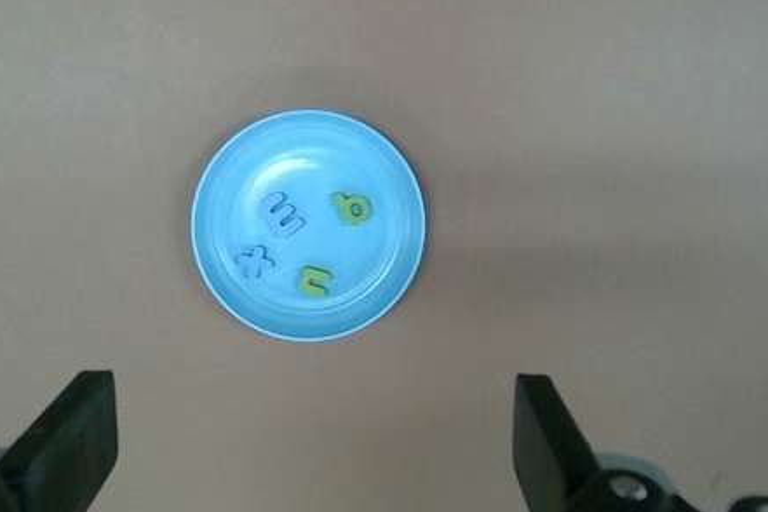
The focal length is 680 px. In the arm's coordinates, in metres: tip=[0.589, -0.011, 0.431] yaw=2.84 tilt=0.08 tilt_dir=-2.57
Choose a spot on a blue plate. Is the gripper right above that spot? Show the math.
Blue plate: at (307, 202)
Going straight down, the gripper lands at: (321, 216)
Offset right in the picture ~ -0.012 m
Offset up in the picture ~ 0.012 m
Picture right, in the arm's axes = (cos(yaw), sin(yaw)) = (cos(2.84), sin(2.84)) = (-0.955, 0.297)
Picture up, in the arm's axes = (-sin(yaw), cos(yaw)) = (-0.297, -0.955)
Move = offset right * picture right + offset up * picture up = -0.012 * (-0.955, 0.297) + 0.012 * (-0.297, -0.955) = (0.008, -0.015) m
Goal = tip + move = (0.589, -0.011) + (0.008, -0.015) = (0.597, -0.026) m
Length of the move = sqrt(0.008**2 + (-0.015)**2) = 0.017 m
Lined up (within 0.02 m)? 0.017 < 0.02, so yes
